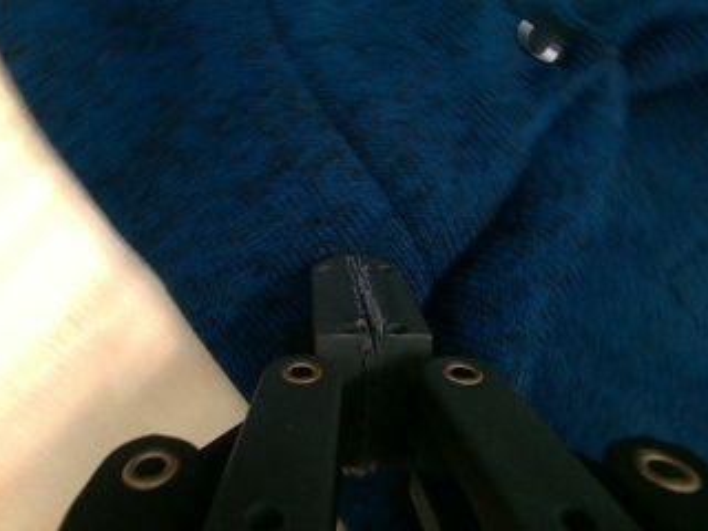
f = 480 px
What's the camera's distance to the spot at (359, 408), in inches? I'd say 3.2 inches.
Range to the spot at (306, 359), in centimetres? 7.5 centimetres.
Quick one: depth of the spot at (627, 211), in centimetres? Somewhere near 12.3 centimetres.
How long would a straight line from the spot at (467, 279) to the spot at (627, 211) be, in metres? It's about 0.052 metres.
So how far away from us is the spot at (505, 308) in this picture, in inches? Approximately 3.8 inches.
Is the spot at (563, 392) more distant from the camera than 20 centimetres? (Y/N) N.
